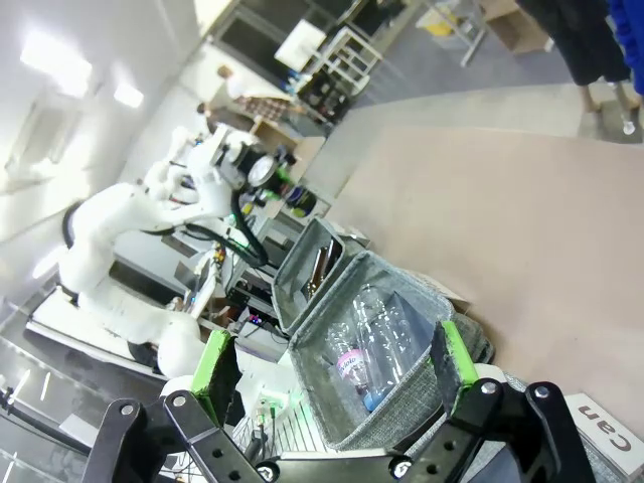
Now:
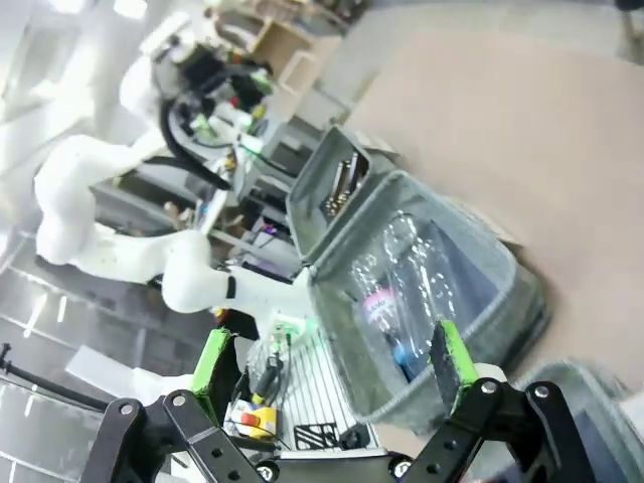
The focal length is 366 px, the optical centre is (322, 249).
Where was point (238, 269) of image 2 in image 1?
hidden
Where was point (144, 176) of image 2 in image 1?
[132, 265]
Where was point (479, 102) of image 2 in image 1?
[435, 189]
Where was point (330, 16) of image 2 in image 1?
[316, 115]
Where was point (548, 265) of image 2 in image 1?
[490, 313]
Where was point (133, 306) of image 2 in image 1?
[117, 391]
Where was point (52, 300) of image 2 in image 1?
[39, 374]
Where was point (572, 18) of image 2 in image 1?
[536, 102]
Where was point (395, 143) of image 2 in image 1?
[366, 230]
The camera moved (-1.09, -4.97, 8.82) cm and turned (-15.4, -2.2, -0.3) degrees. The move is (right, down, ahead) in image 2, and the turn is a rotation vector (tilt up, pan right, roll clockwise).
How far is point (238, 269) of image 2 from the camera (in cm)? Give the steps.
Same point in image 1: hidden, so can't triangulate
Estimated depth: about 93.5 cm
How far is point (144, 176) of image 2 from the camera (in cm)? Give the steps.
Same point in image 1: (132, 265)
Lens distortion: too large to triangulate
Estimated depth: about 401.9 cm
